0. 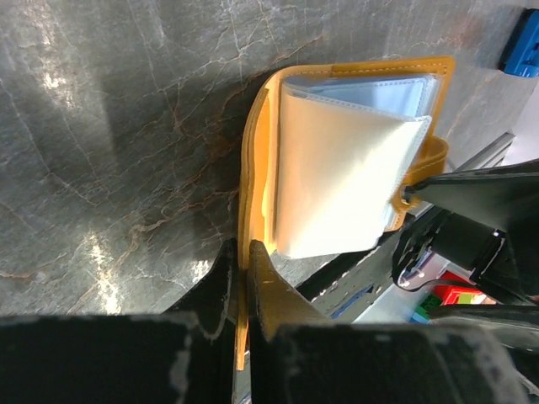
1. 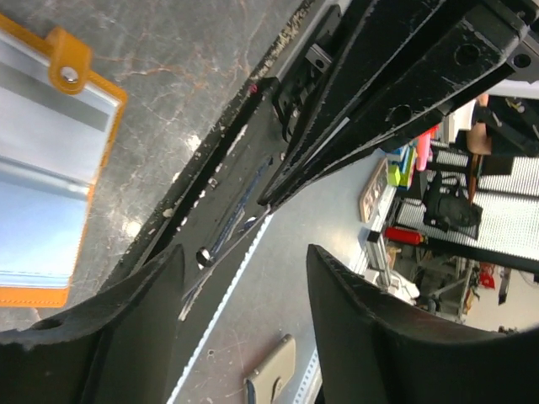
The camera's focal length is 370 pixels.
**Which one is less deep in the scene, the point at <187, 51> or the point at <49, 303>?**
the point at <49, 303>

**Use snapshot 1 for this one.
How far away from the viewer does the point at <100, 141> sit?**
about 24.4 cm

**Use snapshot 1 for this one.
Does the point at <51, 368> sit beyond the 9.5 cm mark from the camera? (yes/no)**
no

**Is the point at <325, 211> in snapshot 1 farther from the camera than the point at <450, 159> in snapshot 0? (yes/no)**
yes

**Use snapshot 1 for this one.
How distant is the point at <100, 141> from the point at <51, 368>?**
about 22.4 cm

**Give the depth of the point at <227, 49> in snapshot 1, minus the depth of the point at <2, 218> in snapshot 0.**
25.2 cm

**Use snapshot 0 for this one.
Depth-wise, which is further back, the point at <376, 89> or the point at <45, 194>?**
the point at <376, 89>

